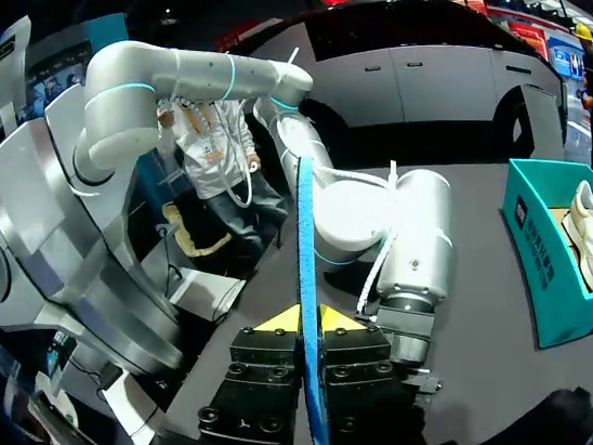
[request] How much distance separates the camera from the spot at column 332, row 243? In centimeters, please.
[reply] 30.1cm
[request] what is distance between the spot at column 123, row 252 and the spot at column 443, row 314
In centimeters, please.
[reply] 79.9cm
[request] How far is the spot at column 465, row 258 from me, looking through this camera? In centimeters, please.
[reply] 36.6cm
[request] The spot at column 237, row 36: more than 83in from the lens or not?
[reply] Yep
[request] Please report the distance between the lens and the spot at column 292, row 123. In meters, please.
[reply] 0.471m
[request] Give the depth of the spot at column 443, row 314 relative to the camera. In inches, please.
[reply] 12.0in
